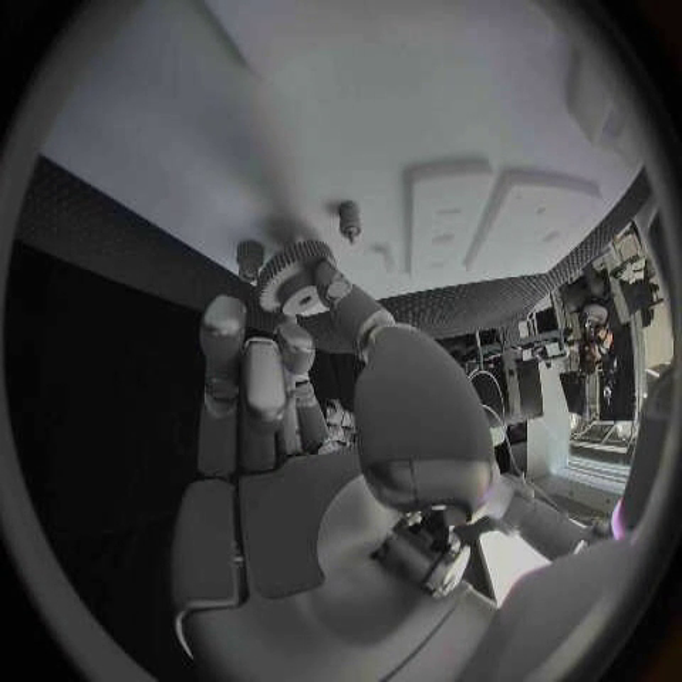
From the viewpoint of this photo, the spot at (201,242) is 12.1 cm away.
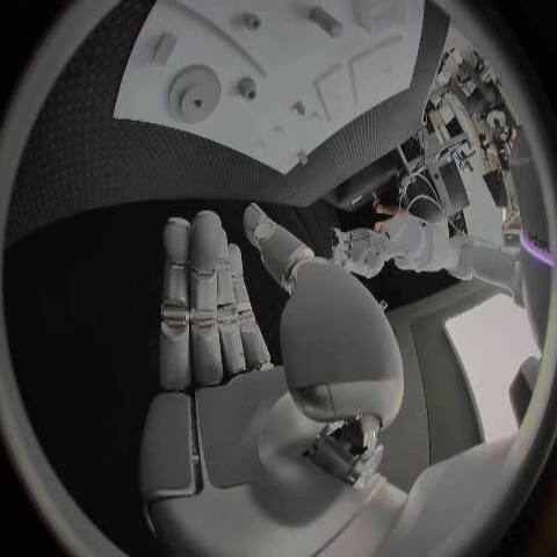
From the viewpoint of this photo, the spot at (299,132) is 26.9 cm away.
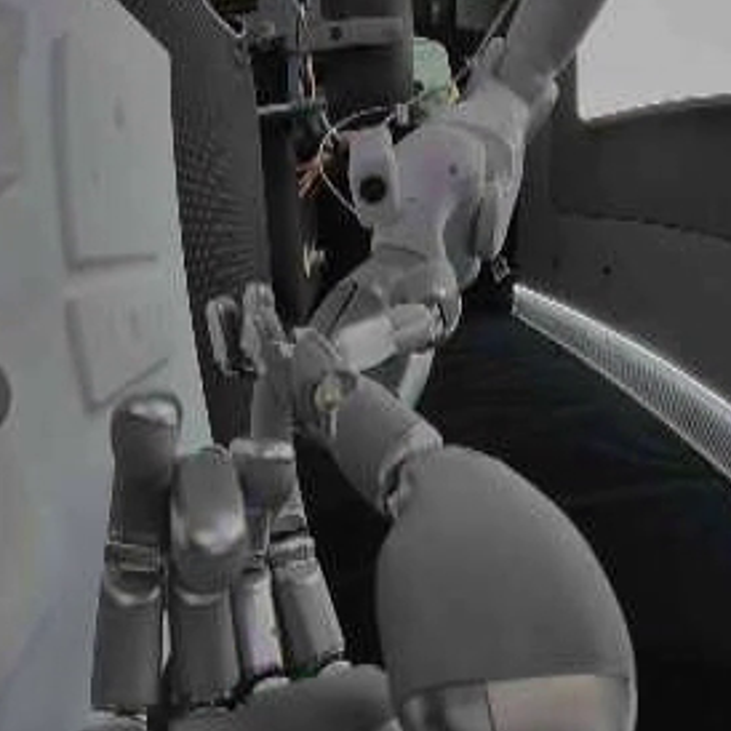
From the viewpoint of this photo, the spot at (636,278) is 158.4 cm away.
